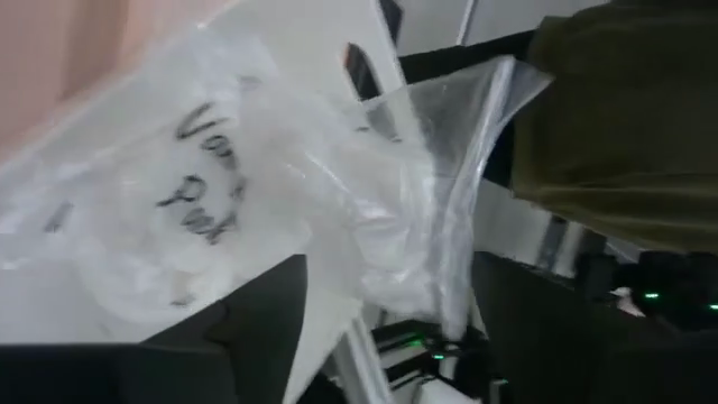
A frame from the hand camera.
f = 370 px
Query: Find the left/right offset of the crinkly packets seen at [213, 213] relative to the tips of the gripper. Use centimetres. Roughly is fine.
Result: Should be 8 centimetres left.
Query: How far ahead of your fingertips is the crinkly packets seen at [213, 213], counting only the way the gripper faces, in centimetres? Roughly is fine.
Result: About 7 centimetres, forward only.
